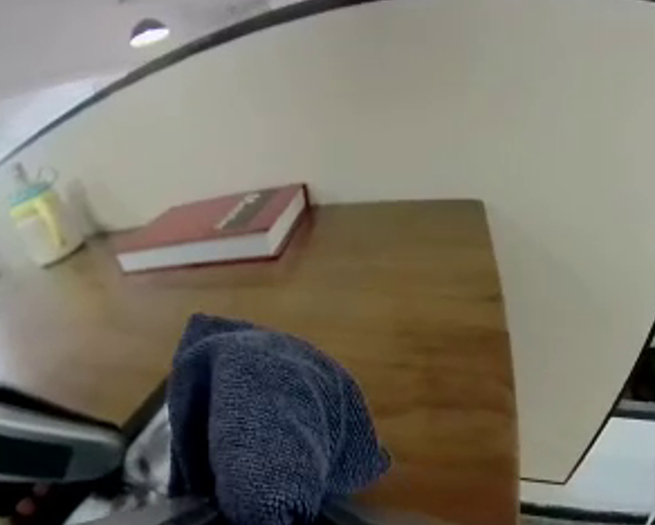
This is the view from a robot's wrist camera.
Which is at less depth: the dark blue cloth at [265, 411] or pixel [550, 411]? the dark blue cloth at [265, 411]
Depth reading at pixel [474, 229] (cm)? 36.2 centimetres
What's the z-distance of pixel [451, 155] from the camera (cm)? 42.5 centimetres
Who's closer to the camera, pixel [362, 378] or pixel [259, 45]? pixel [362, 378]
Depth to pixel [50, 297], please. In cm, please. 42.6 centimetres
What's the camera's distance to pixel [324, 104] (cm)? 43.9 centimetres
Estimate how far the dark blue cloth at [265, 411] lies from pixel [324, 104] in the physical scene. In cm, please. 43.0 centimetres
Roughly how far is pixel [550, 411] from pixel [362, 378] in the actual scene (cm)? 55.7 centimetres
